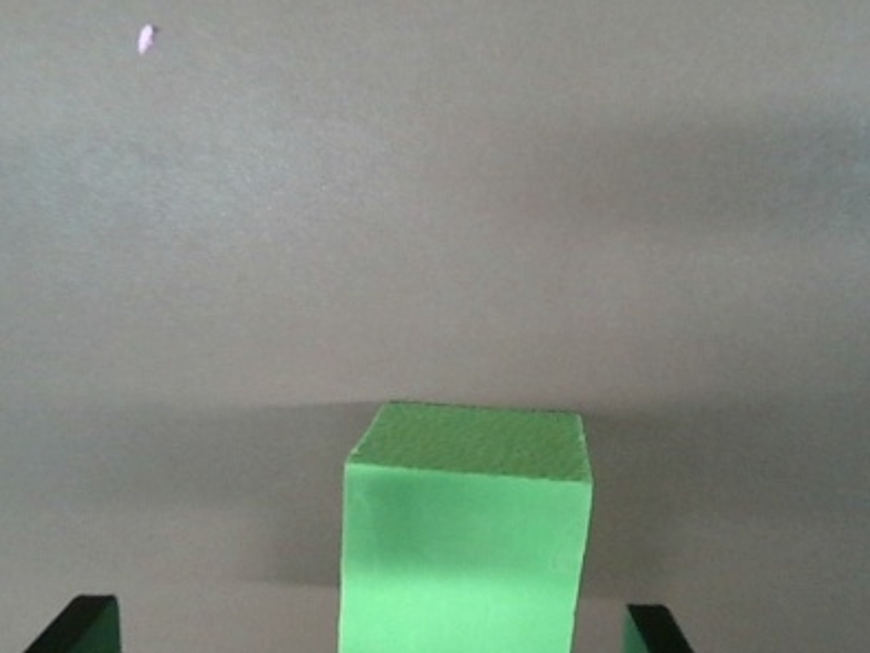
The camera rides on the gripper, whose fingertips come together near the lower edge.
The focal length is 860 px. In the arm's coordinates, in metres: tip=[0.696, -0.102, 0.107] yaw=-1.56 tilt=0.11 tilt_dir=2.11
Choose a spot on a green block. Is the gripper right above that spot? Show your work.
Green block: pixel (467, 497)
Going straight down, the gripper lands at: (405, 542)
Error right in the picture ≈ 0.016 m
Error up in the picture ≈ 0.012 m
Picture right, in the arm's axes = (cos(yaw), sin(yaw)) = (cos(-1.56), sin(-1.56)) = (0.011, -1.000)
Picture up, in the arm's axes = (-sin(yaw), cos(yaw)) = (1.000, 0.011)
Move = error right × picture right + error up × picture up = 0.016 × (0.011, -1.000) + 0.012 × (1.000, 0.011) = (0.012, -0.016) m
Target = tip + move = (0.696, -0.102) + (0.012, -0.016) = (0.708, -0.118) m
Length of the move = √(0.012² + (-0.016)²) = 0.02000 m
Lined up (within 0.02 m)? 0.02000 ≥ 0.02, so no
